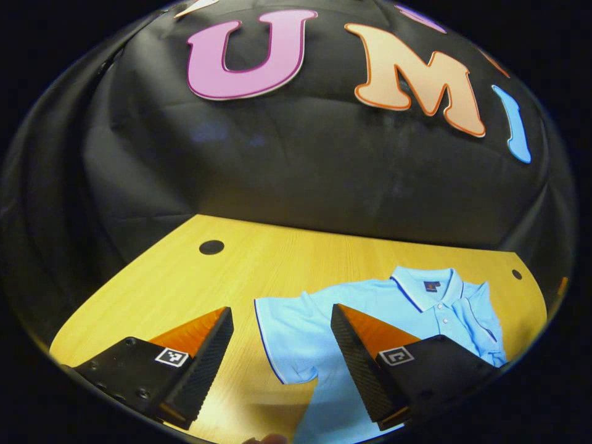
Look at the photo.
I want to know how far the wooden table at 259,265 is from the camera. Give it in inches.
12.6 in
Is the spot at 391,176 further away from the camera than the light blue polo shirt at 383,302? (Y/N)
Y
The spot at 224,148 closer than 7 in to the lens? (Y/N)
N
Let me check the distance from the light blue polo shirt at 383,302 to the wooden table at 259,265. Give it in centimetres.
21.0 cm
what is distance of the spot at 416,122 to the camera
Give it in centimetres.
27.5 cm
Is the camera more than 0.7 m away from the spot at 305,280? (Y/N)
N
